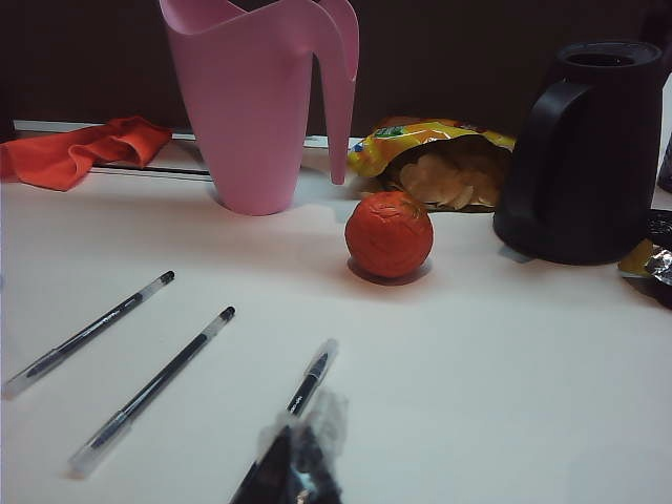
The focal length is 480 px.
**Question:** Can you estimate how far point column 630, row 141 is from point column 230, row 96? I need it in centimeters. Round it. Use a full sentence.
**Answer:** The real-world distance between point column 230, row 96 and point column 630, row 141 is approximately 34cm.

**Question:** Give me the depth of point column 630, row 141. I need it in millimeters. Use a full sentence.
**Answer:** The distance between the lens and point column 630, row 141 is 386mm.

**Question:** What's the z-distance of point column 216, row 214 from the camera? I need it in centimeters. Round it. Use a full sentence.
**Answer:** From where the picture was taken, point column 216, row 214 is about 52cm away.

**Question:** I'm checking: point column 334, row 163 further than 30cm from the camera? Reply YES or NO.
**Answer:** YES.

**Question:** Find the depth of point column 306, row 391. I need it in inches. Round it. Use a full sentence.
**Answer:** The camera sees point column 306, row 391 at a depth of 12in.

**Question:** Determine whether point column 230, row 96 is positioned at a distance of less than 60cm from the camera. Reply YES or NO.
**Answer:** YES.

